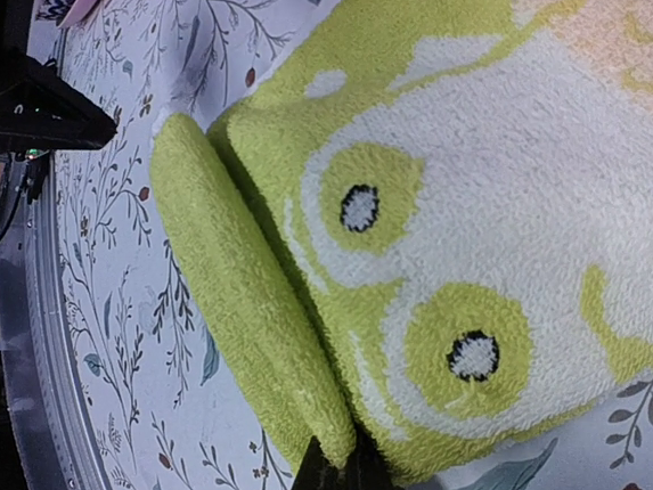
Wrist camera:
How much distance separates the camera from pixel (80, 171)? Roughly 25.6 centimetres
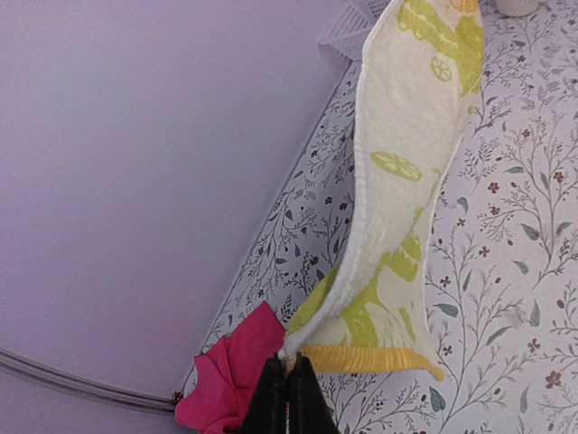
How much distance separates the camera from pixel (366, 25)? Roughly 77.4 centimetres
